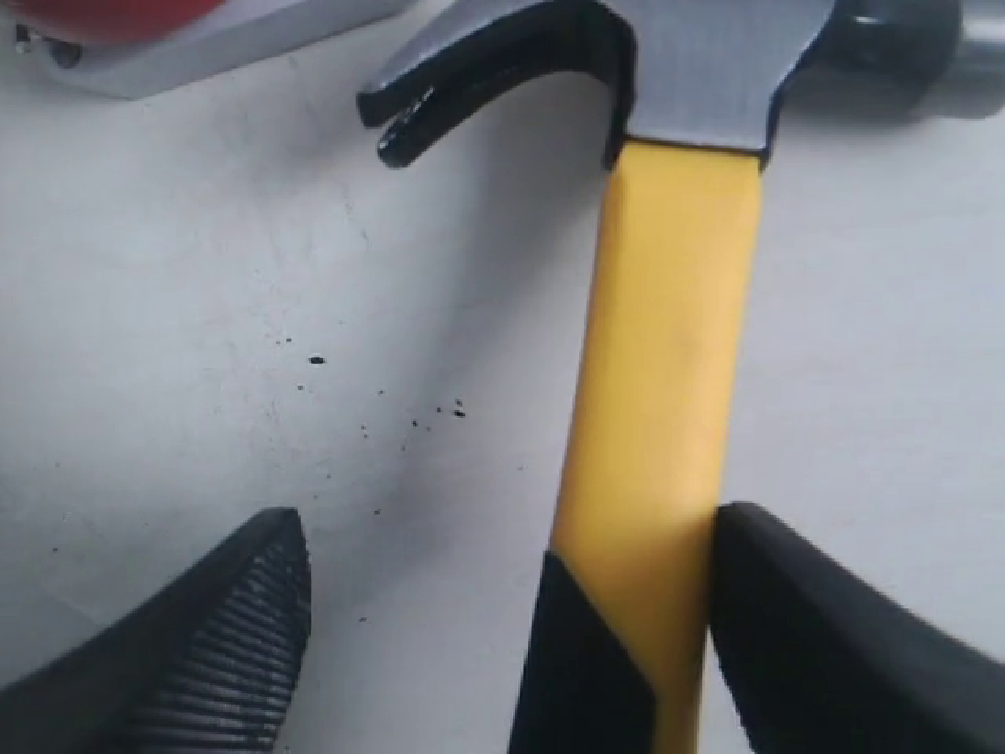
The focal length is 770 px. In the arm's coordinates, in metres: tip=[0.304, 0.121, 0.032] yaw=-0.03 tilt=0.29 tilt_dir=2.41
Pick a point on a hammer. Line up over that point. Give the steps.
Hammer: at (699, 71)
Going straight down, the gripper lands at: (554, 465)
Offset right in the image ≈ 0.025 m
Offset up in the image ≈ 0.074 m
Image right, in the arm's axes = (cos(yaw), sin(yaw)) = (cos(-0.03), sin(-0.03)) = (1.000, -0.030)
Image up, in the arm's axes = (-sin(yaw), cos(yaw)) = (0.030, 1.000)
Move = offset right * image right + offset up * image up = 0.025 * (1.000, -0.030) + 0.074 * (0.030, 1.000) = (0.027, 0.073) m
Goal = tip + move = (0.304, 0.121) + (0.027, 0.073) = (0.331, 0.194) m
Distance to move = sqrt(0.027^2 + 0.073^2) = 0.078 m
Lined up to begin with (within 0.02 m)? 0.078 >= 0.02, so no
